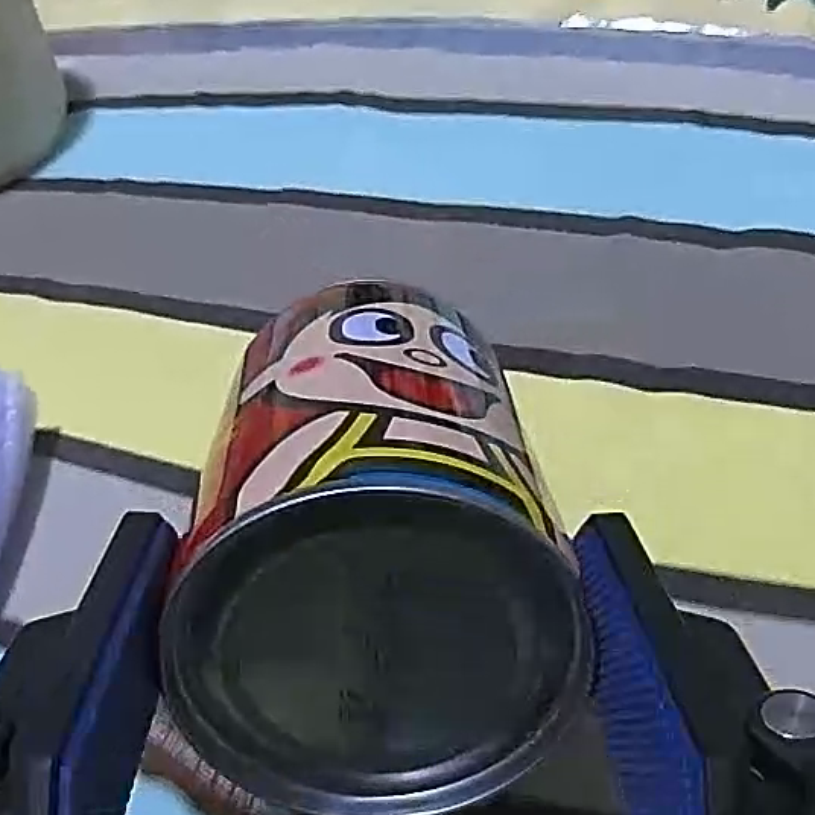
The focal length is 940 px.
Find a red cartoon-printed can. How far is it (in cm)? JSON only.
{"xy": [374, 639], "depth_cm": 10.2}
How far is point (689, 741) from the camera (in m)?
0.07
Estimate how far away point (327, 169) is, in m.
0.29
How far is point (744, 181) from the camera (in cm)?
24.6
